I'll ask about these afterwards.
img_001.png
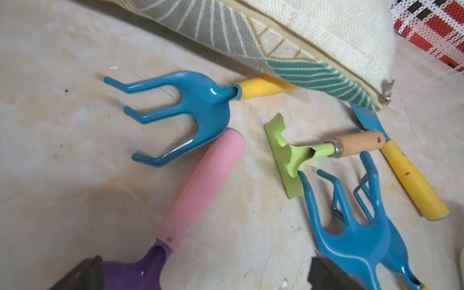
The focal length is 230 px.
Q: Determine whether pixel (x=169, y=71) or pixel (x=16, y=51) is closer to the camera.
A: pixel (x=16, y=51)
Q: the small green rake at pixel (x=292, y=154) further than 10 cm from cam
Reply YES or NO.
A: YES
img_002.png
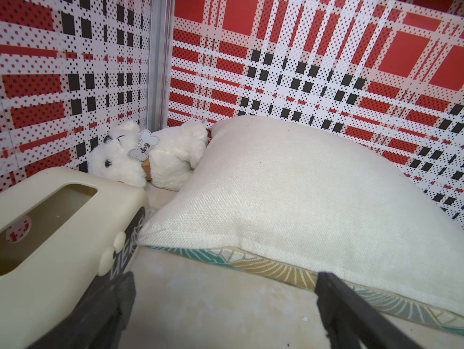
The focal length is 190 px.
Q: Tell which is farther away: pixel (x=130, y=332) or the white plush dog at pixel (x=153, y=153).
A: the white plush dog at pixel (x=153, y=153)
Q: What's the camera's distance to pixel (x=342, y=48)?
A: 44.6 cm
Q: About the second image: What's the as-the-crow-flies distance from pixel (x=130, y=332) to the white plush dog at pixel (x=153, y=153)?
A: 24.1 cm
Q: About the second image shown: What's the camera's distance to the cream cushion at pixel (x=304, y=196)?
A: 20.7 cm
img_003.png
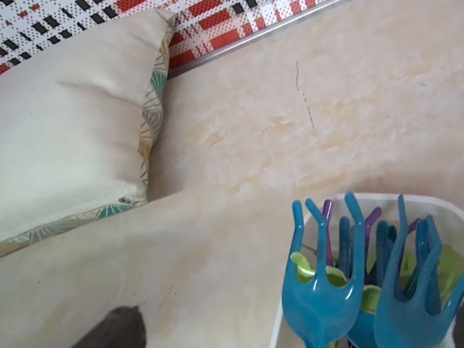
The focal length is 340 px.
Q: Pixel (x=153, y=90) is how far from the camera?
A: 58.4 cm
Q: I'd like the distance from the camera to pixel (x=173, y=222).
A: 51.2 cm
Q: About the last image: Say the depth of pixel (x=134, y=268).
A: 50.8 cm
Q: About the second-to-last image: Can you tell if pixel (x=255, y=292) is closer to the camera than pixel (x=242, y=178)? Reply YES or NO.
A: NO
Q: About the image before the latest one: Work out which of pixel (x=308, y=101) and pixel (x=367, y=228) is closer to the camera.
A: pixel (x=367, y=228)
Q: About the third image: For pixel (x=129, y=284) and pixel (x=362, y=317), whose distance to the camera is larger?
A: pixel (x=129, y=284)
